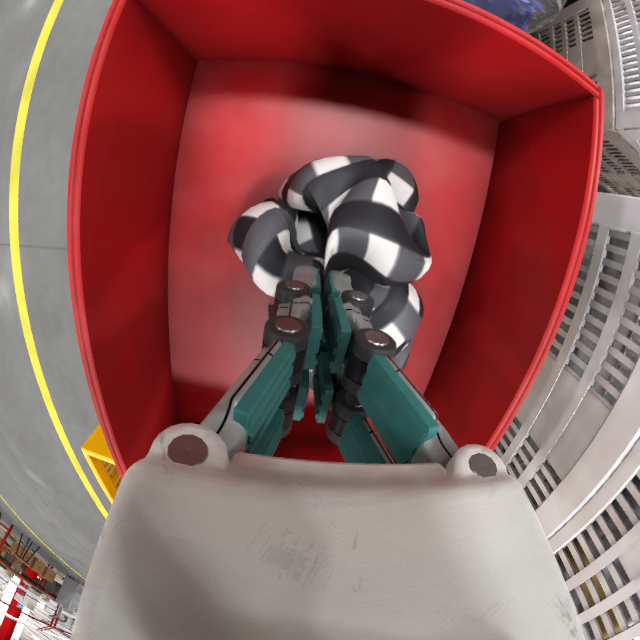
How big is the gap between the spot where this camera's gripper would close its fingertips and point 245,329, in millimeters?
107

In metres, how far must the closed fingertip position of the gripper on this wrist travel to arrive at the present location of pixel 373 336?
0.06

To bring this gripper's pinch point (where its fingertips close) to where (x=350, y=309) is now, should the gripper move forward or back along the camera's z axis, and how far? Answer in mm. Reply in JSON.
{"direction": "back", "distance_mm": 34}

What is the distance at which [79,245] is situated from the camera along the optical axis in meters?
0.11

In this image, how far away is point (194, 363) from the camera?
25.1cm

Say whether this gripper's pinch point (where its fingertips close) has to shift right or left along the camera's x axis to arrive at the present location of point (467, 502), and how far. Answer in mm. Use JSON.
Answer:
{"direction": "right", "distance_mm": 30}

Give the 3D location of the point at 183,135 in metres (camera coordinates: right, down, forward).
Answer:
(-0.102, -0.138, 0.176)

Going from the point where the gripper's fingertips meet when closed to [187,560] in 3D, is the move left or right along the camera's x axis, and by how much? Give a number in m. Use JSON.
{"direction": "left", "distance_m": 0.016}

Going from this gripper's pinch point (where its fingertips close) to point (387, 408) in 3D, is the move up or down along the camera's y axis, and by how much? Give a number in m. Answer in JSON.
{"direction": "down", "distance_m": 0.023}

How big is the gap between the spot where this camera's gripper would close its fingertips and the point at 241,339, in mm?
113

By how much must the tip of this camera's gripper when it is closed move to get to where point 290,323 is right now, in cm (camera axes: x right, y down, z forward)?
(-0.7, -0.1, -5.4)

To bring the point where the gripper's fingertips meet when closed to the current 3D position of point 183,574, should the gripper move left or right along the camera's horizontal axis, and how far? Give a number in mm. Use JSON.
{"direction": "left", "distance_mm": 16}

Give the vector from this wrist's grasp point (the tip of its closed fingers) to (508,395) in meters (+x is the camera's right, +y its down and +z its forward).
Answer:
(0.115, 0.043, 0.001)

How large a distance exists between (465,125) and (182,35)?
210 mm

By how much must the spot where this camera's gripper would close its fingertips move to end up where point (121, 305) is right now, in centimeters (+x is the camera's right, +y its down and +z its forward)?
(-12.1, -1.1, 0.7)

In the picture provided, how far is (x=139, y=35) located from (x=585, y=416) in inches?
20.34

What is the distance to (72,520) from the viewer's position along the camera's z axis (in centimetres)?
137.8

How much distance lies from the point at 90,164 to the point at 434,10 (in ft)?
0.56

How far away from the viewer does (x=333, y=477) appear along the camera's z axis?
5.1cm

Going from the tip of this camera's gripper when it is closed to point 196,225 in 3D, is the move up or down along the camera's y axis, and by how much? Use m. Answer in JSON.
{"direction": "up", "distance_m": 0.074}
